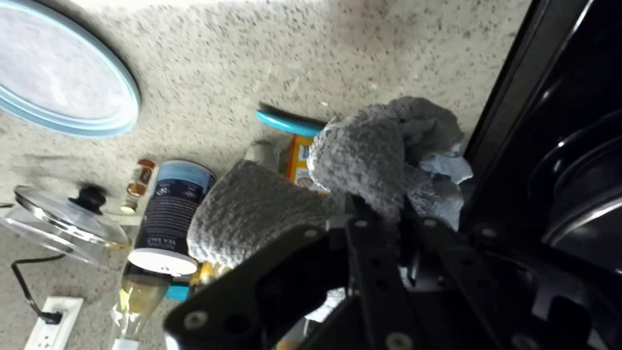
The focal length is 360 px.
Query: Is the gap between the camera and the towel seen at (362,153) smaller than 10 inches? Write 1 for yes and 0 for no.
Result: 1
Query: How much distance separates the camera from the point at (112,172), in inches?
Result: 22.3 inches
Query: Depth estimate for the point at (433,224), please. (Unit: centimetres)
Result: 13.0 centimetres
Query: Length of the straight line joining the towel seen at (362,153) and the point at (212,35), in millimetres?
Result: 237 millimetres
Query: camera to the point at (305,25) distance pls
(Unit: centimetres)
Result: 31.1 centimetres
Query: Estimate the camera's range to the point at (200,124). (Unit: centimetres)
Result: 44.3 centimetres
